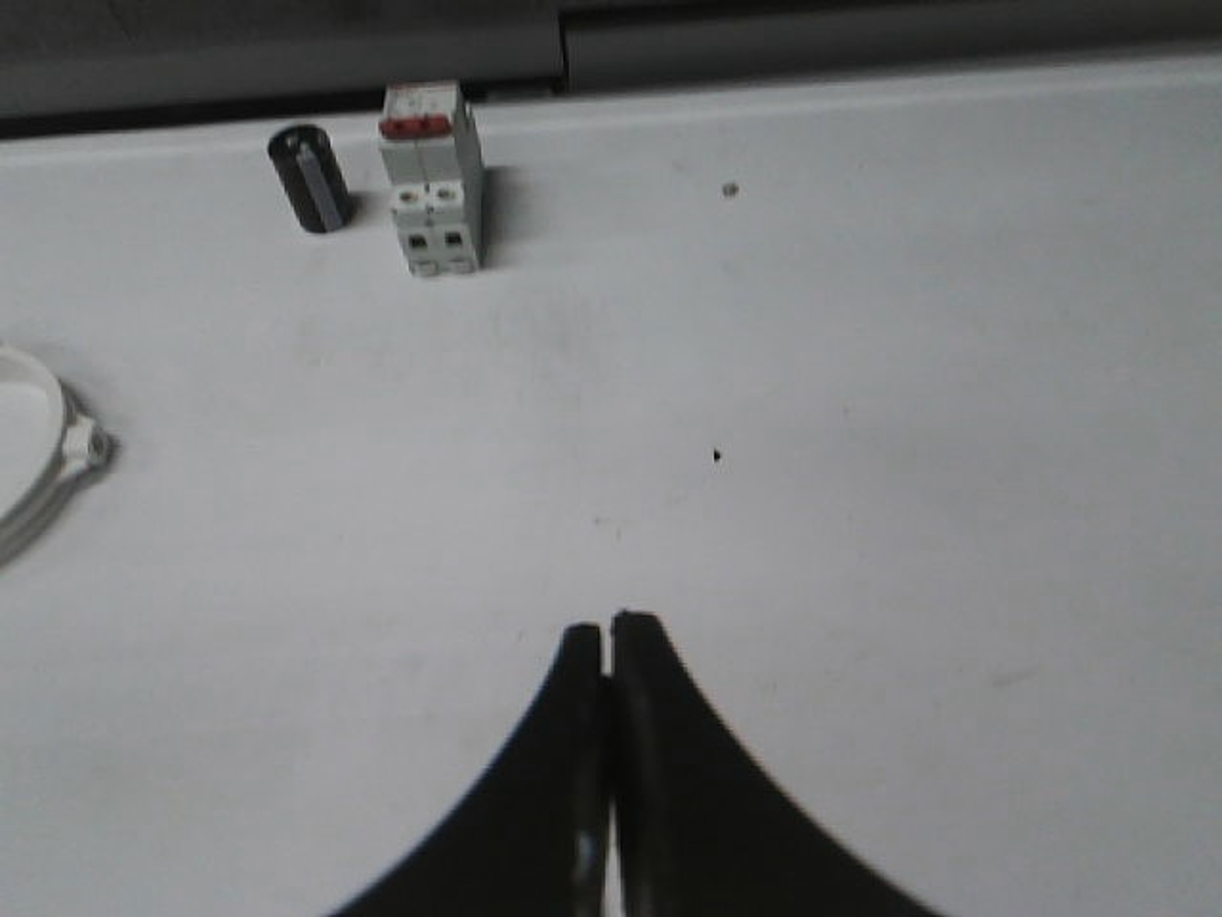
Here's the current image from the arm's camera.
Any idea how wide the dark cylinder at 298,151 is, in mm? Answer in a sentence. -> The dark cylinder at 298,151 measures 28 mm across.
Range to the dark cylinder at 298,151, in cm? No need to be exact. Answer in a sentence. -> Along the camera's viewing axis, the dark cylinder at 298,151 is 47 cm out.
